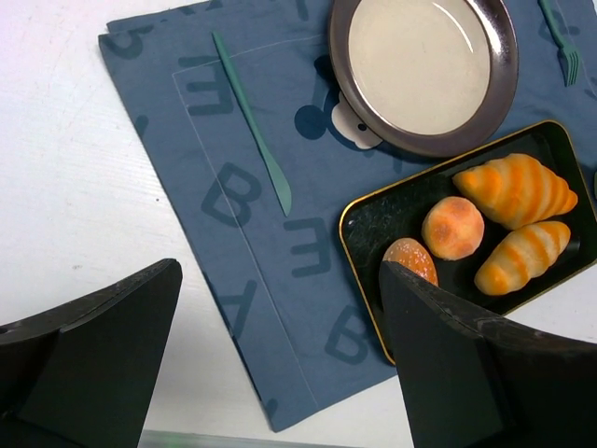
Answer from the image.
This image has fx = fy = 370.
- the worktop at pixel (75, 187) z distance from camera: 0.32m
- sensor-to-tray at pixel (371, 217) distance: 0.38m
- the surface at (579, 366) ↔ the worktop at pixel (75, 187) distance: 0.36m
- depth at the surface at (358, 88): 0.37m
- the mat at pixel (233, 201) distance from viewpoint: 0.35m
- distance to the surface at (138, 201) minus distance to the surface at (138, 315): 0.22m
